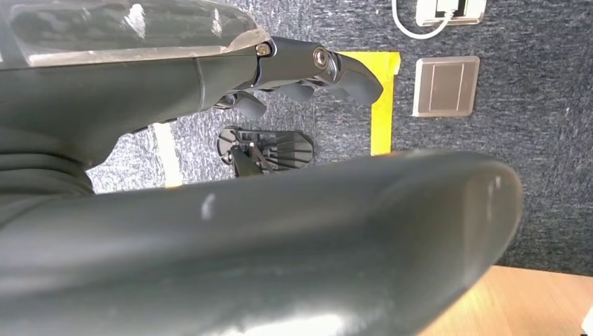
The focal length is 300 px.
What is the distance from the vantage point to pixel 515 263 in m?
0.873

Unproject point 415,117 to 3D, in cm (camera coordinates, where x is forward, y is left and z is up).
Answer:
(72.0, -28.1, 12.9)

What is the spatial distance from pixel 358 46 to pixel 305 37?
119 mm

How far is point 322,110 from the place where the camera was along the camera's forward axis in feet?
2.441

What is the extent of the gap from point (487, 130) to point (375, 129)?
0.865ft

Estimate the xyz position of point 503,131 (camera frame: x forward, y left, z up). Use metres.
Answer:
(0.712, -0.490, 0.095)

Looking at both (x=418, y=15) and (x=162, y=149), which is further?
(x=162, y=149)

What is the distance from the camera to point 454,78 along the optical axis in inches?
26.47

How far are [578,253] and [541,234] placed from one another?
127 millimetres

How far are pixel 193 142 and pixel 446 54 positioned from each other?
0.678 m

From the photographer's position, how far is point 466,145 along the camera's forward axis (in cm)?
73.6

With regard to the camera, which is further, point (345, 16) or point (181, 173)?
point (181, 173)

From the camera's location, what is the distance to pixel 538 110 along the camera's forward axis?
0.683 metres

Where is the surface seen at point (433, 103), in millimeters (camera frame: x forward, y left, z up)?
(701, -316, 158)

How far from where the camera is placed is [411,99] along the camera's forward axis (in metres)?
0.703

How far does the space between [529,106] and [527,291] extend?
0.482 meters

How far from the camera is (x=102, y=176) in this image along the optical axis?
3.097 ft

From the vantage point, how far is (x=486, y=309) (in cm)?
71.8

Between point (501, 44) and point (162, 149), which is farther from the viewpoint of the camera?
point (162, 149)

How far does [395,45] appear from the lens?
25.96 inches

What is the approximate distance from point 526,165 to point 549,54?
26.0cm
